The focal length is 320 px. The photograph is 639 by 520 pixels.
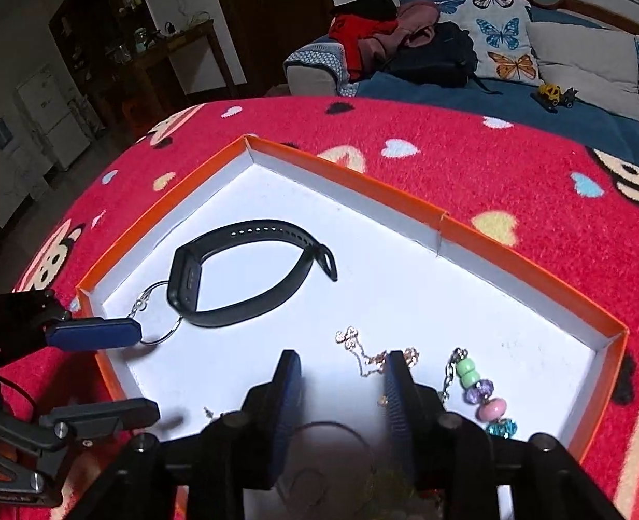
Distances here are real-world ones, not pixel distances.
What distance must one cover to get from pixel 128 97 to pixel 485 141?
290.9 cm

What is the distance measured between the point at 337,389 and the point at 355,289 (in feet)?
0.19

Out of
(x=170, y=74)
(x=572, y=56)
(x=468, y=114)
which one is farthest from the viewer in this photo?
(x=170, y=74)

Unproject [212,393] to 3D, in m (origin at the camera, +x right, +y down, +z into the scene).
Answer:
(-0.060, 0.071, 0.155)

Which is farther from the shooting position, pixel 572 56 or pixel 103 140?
pixel 103 140

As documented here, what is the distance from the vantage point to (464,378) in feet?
0.42

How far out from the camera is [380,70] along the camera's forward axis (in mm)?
1126

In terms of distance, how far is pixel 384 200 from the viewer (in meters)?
0.18

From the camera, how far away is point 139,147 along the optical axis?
16.96 inches

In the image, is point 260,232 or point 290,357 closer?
point 290,357

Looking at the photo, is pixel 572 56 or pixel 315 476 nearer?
pixel 315 476

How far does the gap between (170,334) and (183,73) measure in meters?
3.06

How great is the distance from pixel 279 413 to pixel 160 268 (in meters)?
0.18

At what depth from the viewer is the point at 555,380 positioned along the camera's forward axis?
0.375 feet

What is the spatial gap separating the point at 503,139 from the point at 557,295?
0.582 ft

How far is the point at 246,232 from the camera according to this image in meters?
0.21

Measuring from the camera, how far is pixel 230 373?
15.9 centimetres

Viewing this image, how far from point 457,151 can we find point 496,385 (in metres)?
0.19

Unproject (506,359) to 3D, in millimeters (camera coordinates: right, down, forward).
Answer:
(90, 48, 129)

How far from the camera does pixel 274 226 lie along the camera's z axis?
0.20m

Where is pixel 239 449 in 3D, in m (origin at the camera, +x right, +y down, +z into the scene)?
(-0.022, 0.048, 0.069)

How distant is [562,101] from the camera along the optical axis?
2.770ft

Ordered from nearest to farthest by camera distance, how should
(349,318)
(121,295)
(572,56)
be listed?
(349,318), (121,295), (572,56)
